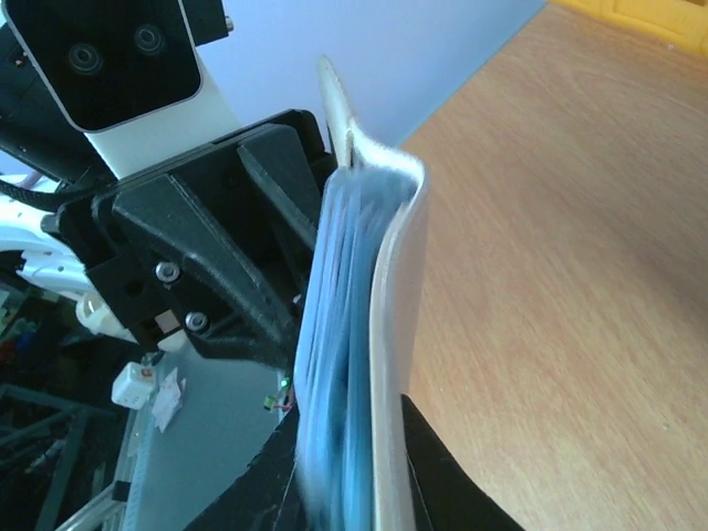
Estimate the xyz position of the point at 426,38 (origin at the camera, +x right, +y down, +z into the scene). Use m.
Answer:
(0.104, -0.308, 0.593)

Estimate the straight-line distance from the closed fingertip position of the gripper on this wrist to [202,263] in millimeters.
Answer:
54

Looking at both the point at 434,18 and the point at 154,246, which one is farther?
the point at 434,18

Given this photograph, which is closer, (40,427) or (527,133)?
(527,133)

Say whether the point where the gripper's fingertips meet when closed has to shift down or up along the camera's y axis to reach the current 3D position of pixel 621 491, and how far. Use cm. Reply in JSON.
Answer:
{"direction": "down", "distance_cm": 9.9}

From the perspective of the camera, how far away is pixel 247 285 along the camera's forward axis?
107 mm

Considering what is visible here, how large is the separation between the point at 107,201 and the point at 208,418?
567 millimetres

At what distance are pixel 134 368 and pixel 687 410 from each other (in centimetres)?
83.1

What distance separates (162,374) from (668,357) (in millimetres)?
796

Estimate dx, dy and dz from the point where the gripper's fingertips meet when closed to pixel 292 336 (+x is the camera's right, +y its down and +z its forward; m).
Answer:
(-0.014, -0.017, 0.004)

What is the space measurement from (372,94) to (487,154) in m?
0.24

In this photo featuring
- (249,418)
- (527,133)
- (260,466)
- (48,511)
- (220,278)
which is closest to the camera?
(260,466)

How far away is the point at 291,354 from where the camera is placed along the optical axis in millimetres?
100

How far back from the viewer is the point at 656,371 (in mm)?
265

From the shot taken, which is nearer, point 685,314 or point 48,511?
point 685,314

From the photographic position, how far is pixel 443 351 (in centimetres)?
38.9

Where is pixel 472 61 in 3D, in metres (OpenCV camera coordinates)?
(0.176, -0.290, 0.623)

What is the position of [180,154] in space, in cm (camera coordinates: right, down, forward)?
(-6.0, -3.8, 15.4)

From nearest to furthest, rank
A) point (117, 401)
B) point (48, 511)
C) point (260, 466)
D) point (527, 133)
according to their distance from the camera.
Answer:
point (260, 466) → point (527, 133) → point (117, 401) → point (48, 511)

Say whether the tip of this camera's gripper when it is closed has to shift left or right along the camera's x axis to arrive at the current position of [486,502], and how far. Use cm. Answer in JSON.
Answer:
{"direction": "right", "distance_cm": 1.6}

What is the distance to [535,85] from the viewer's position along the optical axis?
1.529ft

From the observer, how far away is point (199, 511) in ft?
1.75

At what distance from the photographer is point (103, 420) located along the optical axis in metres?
3.42

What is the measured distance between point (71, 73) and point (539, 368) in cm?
32.1

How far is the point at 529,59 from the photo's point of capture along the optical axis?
1.625 ft

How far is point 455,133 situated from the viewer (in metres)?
0.53

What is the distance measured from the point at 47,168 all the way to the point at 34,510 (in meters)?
3.78
